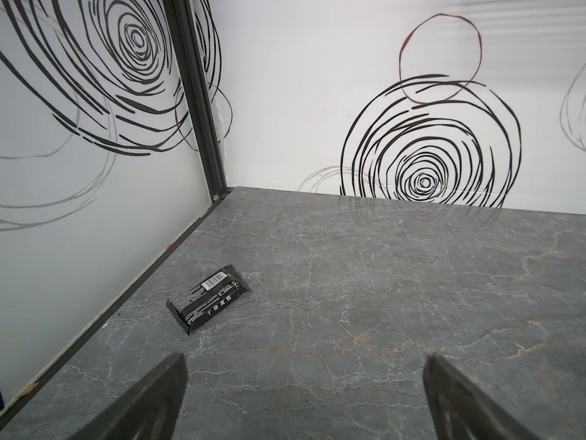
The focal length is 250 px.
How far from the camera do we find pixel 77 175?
11.88 inches

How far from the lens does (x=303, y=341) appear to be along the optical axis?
0.776ft

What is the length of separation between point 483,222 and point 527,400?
0.889ft

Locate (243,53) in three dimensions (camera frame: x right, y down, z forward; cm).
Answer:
(-9.0, -28.6, 46.1)

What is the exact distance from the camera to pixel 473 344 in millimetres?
221

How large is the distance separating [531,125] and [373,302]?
0.403 meters

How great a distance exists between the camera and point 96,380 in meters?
0.221

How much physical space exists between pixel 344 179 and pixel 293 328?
0.337 meters

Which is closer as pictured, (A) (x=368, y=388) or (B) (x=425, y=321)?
(A) (x=368, y=388)

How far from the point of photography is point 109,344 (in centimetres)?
24.7

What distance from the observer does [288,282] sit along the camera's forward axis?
299 mm

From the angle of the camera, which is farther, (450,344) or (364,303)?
(364,303)

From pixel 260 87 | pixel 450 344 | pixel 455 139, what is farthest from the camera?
pixel 260 87

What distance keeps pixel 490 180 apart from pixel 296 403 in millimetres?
487

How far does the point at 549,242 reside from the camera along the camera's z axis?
334 millimetres

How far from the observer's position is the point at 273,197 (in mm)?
485

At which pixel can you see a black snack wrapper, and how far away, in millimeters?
[208,303], 266 millimeters

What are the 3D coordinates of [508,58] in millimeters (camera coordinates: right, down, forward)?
(328, -230, 361)
